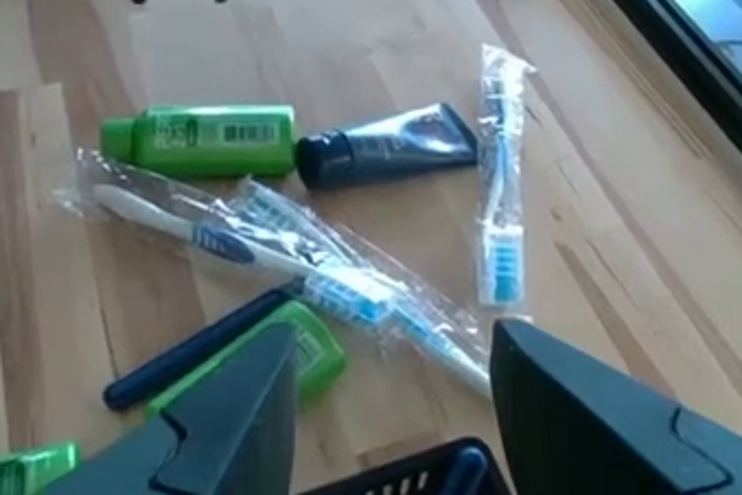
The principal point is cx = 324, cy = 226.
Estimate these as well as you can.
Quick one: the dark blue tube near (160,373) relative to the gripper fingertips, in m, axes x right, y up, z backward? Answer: (-0.085, -0.045, -0.185)
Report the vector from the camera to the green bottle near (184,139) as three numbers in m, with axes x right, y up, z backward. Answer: (-0.076, 0.041, -0.350)
